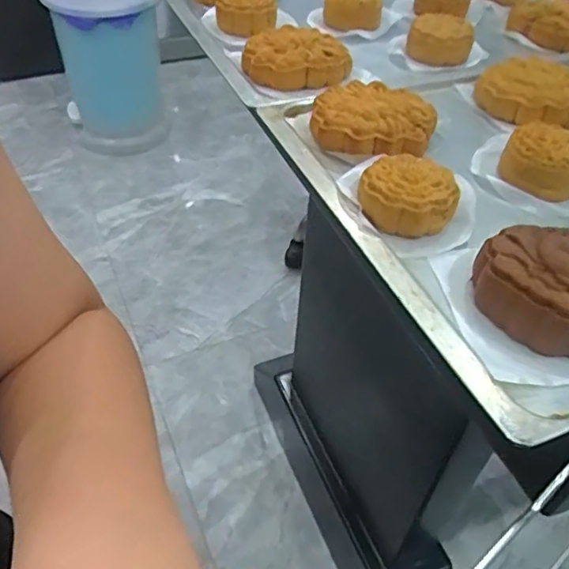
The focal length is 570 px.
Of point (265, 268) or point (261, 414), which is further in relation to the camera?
point (265, 268)

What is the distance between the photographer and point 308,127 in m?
0.426

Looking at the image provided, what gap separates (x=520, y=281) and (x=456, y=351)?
0.157 feet

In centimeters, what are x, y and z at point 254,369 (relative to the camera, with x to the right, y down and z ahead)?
(-6.3, 17.5, 118.2)

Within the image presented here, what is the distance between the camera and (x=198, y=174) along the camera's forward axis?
1.796 m

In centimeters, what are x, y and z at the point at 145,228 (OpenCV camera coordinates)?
(-38.3, -15.4, 158.2)

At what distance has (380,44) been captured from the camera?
22.00 inches

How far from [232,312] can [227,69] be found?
870 millimetres

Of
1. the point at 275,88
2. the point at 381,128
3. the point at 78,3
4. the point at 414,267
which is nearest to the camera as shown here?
the point at 414,267

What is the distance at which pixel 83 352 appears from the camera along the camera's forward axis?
28.0cm

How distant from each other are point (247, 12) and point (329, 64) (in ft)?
0.418

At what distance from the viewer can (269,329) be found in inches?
51.07

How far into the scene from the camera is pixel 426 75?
0.518 m

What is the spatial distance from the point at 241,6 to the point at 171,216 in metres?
1.096

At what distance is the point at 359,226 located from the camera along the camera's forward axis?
0.345m

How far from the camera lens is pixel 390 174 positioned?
35.5 centimetres

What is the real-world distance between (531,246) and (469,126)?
0.620 feet

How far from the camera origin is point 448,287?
0.326 meters

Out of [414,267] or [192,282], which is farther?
[192,282]

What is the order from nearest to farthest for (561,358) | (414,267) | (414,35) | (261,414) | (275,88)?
(561,358), (414,267), (275,88), (414,35), (261,414)

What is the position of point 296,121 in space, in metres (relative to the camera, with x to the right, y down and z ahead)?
(0.010, -0.127, 0.445)

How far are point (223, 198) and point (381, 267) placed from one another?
1.357 m
